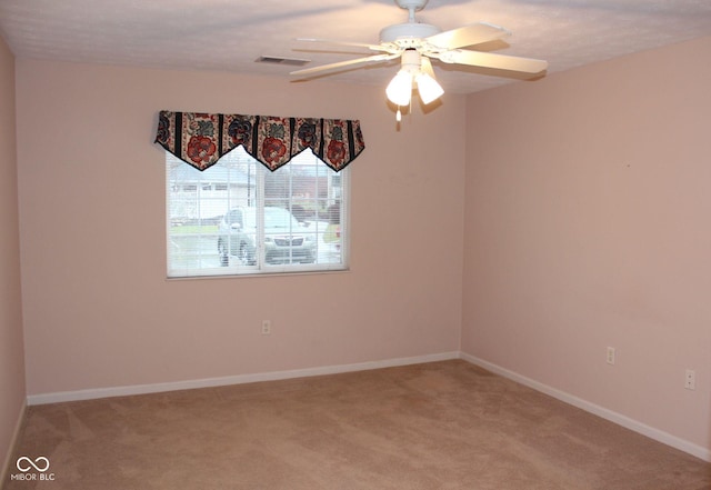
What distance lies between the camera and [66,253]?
439 centimetres

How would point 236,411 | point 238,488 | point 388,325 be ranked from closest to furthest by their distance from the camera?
point 238,488 < point 236,411 < point 388,325

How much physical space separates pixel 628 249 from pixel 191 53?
306 centimetres

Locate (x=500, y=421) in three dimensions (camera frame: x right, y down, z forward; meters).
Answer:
(0.96, 1.17, 4.18)

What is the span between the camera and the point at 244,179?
194 inches

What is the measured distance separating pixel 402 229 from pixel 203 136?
1.83 m

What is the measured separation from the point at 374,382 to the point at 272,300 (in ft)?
3.41

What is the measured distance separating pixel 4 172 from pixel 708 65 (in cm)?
406

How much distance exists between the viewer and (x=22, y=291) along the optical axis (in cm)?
430

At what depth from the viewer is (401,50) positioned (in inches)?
108

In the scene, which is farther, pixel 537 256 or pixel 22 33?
pixel 537 256

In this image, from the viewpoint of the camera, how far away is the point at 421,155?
17.8ft

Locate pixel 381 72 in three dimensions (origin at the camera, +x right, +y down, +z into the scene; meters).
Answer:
(0.19, -1.25, 4.57)

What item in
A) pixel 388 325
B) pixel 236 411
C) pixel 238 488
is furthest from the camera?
pixel 388 325

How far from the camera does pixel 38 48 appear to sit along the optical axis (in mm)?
3877

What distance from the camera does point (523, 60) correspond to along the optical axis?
2.65 m

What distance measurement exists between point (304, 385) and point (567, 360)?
6.49ft

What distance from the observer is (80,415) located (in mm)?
4195

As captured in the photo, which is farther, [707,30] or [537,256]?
[537,256]

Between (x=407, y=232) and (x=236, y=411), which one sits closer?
(x=236, y=411)

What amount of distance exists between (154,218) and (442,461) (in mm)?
2633

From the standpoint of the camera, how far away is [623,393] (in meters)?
4.12

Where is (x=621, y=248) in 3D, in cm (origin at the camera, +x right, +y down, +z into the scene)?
(173, 2, 409)
